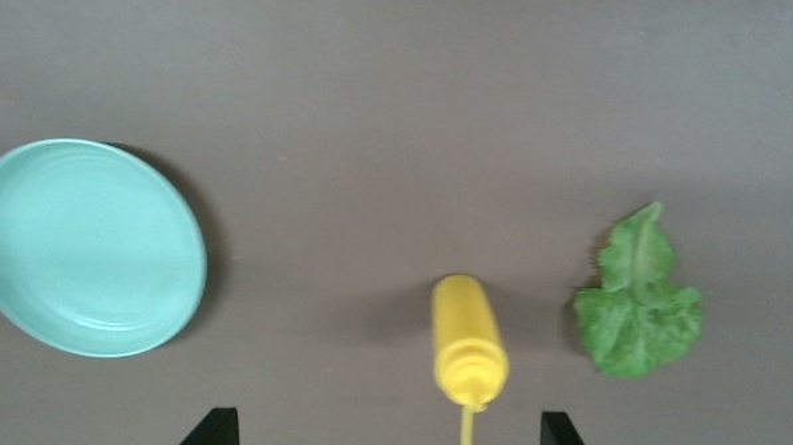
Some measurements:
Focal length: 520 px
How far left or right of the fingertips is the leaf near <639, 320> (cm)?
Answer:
21.0 cm to the right
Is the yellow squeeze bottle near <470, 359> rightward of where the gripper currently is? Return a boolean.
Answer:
true
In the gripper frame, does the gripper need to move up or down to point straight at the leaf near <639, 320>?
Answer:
down
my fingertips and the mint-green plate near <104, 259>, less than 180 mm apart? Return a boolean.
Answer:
false
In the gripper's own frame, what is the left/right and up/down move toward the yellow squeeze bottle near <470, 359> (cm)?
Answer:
4.0 cm to the right and 4.0 cm down
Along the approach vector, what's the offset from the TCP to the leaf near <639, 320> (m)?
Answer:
about 0.305 m
